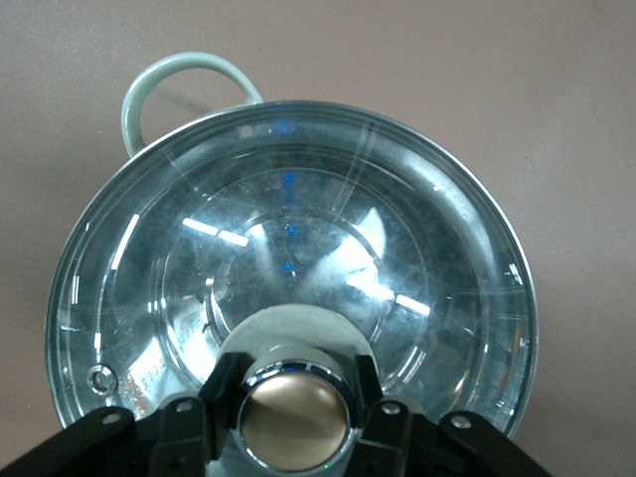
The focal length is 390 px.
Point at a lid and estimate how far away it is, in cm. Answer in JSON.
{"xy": [319, 204], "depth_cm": 23.1}
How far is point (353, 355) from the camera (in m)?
0.157
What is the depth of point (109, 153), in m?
0.299
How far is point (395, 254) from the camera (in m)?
0.233
